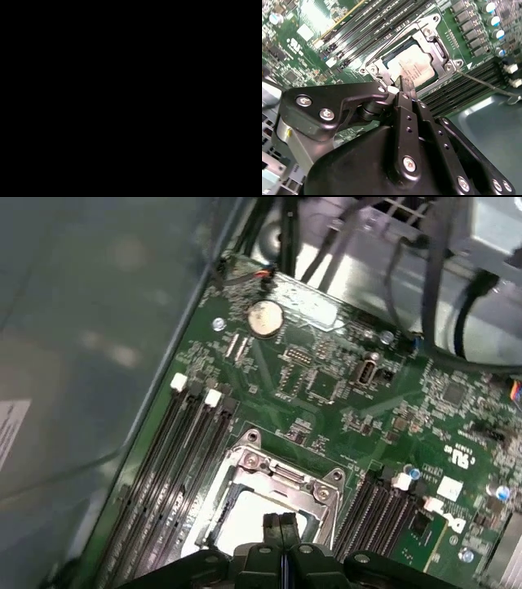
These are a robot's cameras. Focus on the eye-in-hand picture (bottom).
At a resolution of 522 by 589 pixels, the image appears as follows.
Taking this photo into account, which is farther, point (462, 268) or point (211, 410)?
point (462, 268)

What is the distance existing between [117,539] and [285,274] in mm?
192

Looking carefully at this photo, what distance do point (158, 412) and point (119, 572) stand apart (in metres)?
0.100

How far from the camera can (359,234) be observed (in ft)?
0.682

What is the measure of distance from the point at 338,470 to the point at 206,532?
87mm

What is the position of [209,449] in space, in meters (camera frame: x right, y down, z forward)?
(-0.030, 0.030, 0.191)

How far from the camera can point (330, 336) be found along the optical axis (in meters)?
0.195

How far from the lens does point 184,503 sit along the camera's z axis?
191 millimetres

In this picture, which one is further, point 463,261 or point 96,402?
point 463,261

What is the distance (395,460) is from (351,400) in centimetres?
4.6

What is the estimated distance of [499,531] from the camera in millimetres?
197

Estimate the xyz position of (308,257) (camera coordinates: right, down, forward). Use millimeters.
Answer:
(31, -92, 210)

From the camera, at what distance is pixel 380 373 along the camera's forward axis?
0.193 metres

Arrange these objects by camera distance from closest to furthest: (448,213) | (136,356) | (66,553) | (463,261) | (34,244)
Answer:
(34,244) → (448,213) → (136,356) → (66,553) → (463,261)

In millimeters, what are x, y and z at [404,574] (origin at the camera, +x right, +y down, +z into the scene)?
(45, 55, 99)

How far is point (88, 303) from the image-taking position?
0.318 ft

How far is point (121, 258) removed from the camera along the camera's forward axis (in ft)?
0.336

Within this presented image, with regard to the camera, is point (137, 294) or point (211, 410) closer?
point (137, 294)

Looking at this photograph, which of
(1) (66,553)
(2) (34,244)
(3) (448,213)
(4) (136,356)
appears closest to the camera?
(2) (34,244)

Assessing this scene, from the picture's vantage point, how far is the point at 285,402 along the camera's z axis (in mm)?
195

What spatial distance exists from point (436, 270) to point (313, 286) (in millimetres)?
77

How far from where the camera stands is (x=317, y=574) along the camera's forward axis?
9.5 centimetres

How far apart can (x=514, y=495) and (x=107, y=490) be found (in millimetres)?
248
